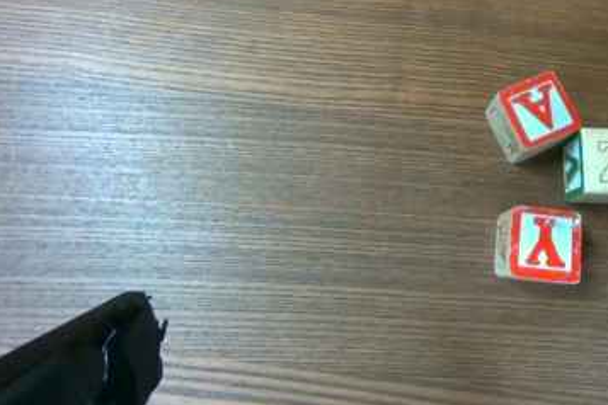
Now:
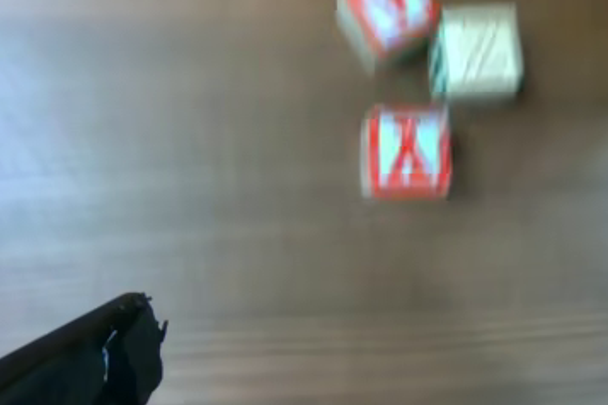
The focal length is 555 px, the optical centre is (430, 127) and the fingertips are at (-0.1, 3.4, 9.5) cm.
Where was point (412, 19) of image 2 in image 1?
[556, 132]
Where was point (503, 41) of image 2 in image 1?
out of view
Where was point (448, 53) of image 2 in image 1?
[585, 164]
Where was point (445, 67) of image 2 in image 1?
[581, 175]
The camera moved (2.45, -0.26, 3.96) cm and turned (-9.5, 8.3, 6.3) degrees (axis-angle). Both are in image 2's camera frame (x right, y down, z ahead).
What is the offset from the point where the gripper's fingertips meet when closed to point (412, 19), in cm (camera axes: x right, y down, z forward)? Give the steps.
In image 1: (556, 132)
Lens distortion: small
Corrected for the turn = (556, 132) rotated by (9.5, -8.3, -6.3) degrees = (469, 31)
Parallax in x = 469 - 412 = 57 px
Pixels from centre = 469 - 430 = 39 px
Depth = (focal length × move right - pixels from centre × move ahead) / parallax = (555 × 2.45 - 39 × 3.96) / 57 = (1359.75 - 154.44) / 57 = 1205.31 / 57 = 21.1 cm
Right of the camera = (x - centre x) × depth / focal length = (412 - 430) × 21.1 / 555 = -0.7 cm
Down from the camera = (y - centre y) × depth / focal length = (19 - 127) × 21.1 / 555 = -4.1 cm
Offset = (right, down, depth) - fingertips = (-0.7, -4.1, 21.1) - (-0.1, 3.4, 9.5) = (-0.6, -7.5, 11.6) cm
Between the fingers? no
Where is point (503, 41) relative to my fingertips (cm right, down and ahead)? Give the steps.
In image 1: out of view, so can't triangulate
Estimated depth ≈ 21.6 cm
Right of the camera = (x - centre x) × depth / focal length = (503 - 430) × 21.6 / 555 = 2.8 cm
Down from the camera = (y - centre y) × depth / focal length = (41 - 127) × 21.6 / 555 = -3.3 cm
Offset = (right, down, depth) - fingertips = (2.8, -3.3, 21.6) - (-0.1, 3.4, 9.5) = (2.9, -6.7, 12.1) cm
Between the fingers? no
